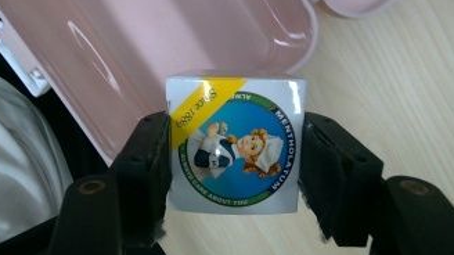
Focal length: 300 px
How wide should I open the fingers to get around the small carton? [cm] 3.5
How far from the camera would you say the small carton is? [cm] 8.1
